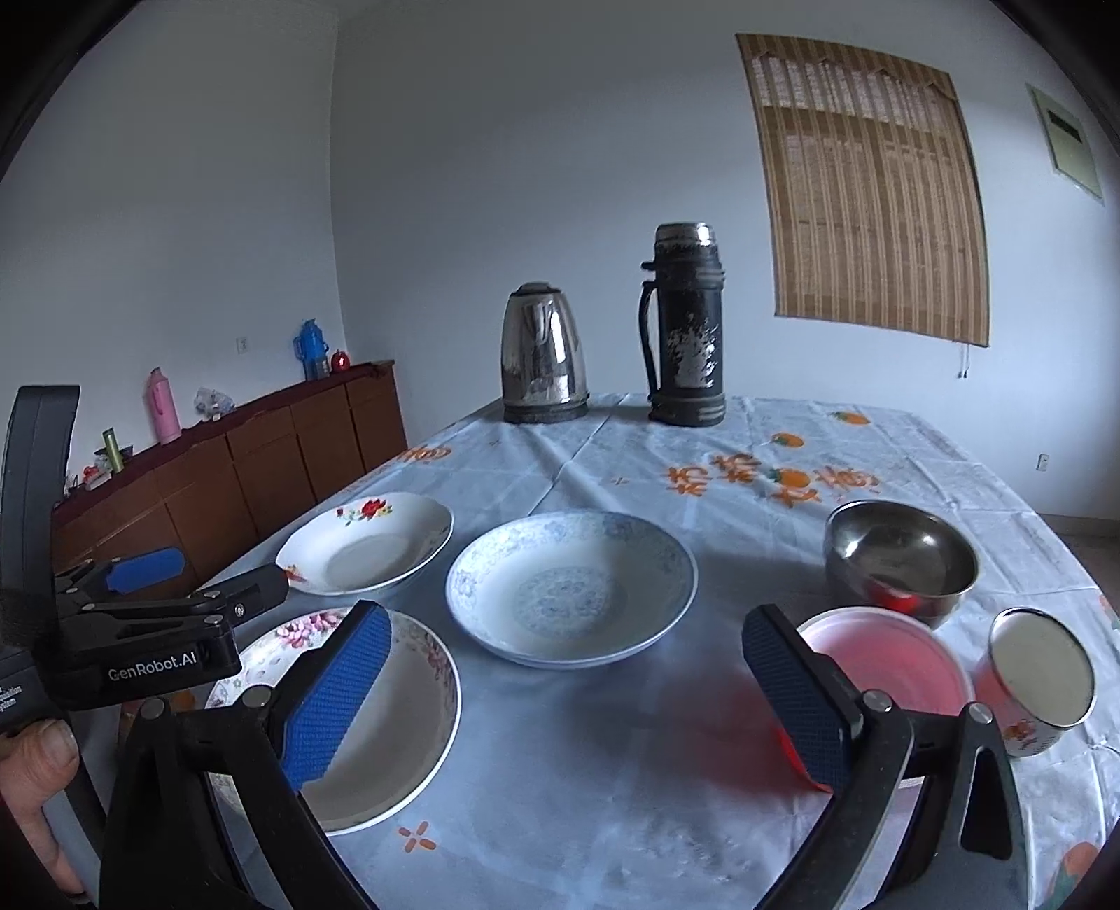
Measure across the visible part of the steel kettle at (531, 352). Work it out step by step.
Real span ≈ 14.4 cm
Opposite edges: (501, 354), (581, 350)
Apparent span = √((581 - 501)² + (354 - 350)²) = 80 px
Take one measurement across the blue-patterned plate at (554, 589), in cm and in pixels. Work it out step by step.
Real span ≈ 17.0 cm
Opposite edges: (447, 598), (695, 581)
Apparent span = √((695 - 447)² + (598 - 581)²) = 249 px
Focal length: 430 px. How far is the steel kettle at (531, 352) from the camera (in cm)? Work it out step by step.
Distance = focal length × real span / apparent span = 430 × 14.4 / 80 = 77.4 cm
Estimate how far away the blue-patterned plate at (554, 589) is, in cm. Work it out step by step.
Distance = focal length × real span / apparent span = 430 × 17.0 / 249 = 29.4 cm
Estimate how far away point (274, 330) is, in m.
2.022
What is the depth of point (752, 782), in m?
0.162
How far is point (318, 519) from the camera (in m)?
0.406
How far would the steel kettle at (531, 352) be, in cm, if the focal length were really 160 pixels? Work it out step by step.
Distance = focal length × real span / apparent span = 160 × 14.4 / 80 = 28.8 cm
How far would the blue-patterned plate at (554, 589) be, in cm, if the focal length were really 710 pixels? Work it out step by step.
Distance = focal length × real span / apparent span = 710 × 17.0 / 249 = 48.5 cm
